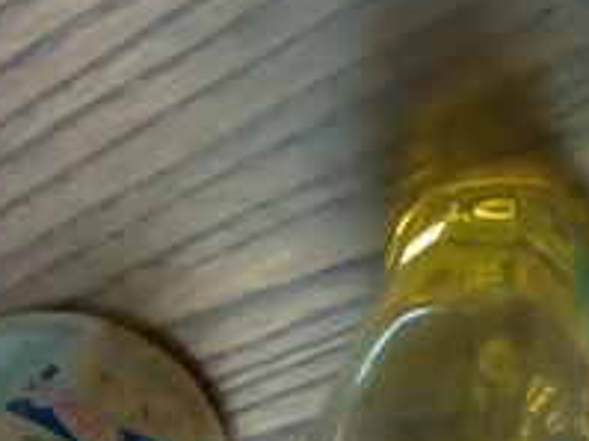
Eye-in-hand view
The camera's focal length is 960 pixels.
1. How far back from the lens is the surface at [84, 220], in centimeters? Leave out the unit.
20.6
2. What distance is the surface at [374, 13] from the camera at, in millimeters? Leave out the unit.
178
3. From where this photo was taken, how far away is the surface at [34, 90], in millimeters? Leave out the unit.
200
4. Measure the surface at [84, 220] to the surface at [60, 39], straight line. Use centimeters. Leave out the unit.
3.5
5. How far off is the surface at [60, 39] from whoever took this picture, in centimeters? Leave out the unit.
19.6
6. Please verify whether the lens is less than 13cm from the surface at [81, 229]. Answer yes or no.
no
